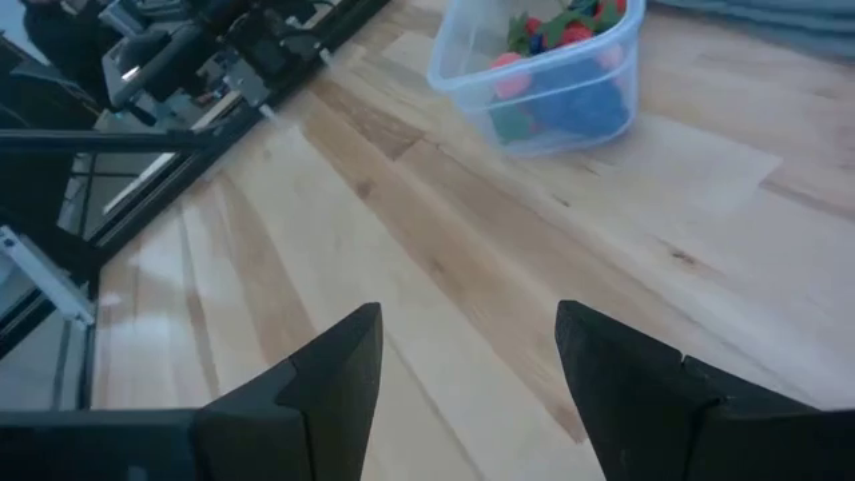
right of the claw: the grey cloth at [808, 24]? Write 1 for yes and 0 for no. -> 1
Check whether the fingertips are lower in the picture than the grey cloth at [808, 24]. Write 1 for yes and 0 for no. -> 1.
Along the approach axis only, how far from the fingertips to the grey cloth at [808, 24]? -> 0.180 metres.
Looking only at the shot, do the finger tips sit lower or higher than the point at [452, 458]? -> Higher.
